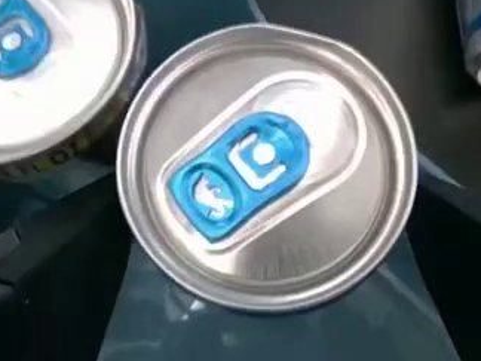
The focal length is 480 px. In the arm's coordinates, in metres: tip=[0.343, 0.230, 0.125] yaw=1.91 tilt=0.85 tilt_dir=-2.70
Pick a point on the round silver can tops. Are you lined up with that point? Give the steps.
Round silver can tops: at (263, 174)
Where the gripper would land, going straight down: (271, 195)
Offset right in the image ≈ -0.001 m
Offset up in the image ≈ -0.006 m (measured in the arm's xy plane; from this camera angle, the point appears above the landing spot)
Image right, in the arm's axes = (cos(yaw), sin(yaw)) = (cos(1.91), sin(1.91)) = (-0.333, 0.943)
Image up, in the arm's axes = (-sin(yaw), cos(yaw)) = (-0.943, -0.333)
Move = offset right * image right + offset up * image up = -0.001 * (-0.333, 0.943) + (-0.006) * (-0.943, -0.333) = (0.006, 0.001) m
New position = tip + move = (0.343, 0.230) + (0.006, 0.001) = (0.349, 0.231) m
Distance to move = sqrt(0.006^2 + 0.001^2) = 0.006 m
Lined up (within 0.02 m)? 0.006 < 0.02, so yes
